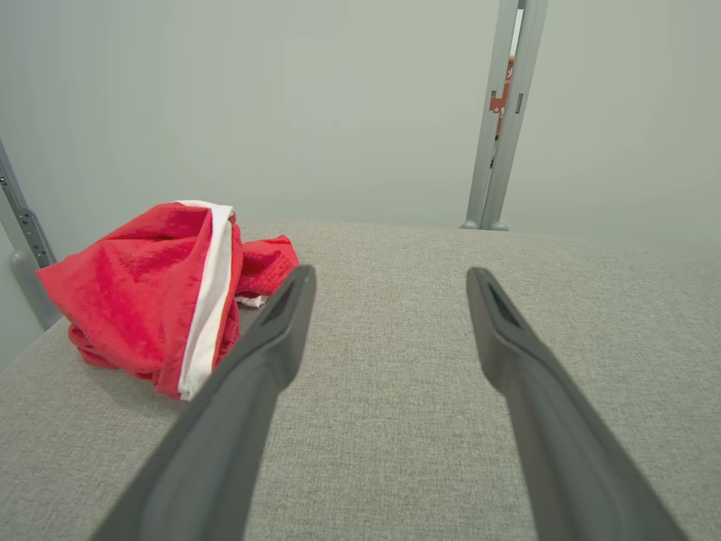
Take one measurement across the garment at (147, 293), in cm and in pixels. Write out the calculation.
Actual size ~ 14.3 cm
Opposite edges: (92, 365), (217, 205)
Apparent size = sqrt((217 - 92)**2 + (365 - 205)**2) = 203 px
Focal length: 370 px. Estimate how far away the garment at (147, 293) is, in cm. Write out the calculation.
Depth = focal length * actual size / apparent size = 370 * 14.3 / 203 = 26.1 cm
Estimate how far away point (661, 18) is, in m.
0.595
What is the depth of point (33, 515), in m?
0.173
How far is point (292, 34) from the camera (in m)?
0.626
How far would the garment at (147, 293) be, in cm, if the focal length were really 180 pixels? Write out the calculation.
Depth = focal length * actual size / apparent size = 180 * 14.3 / 203 = 12.7 cm
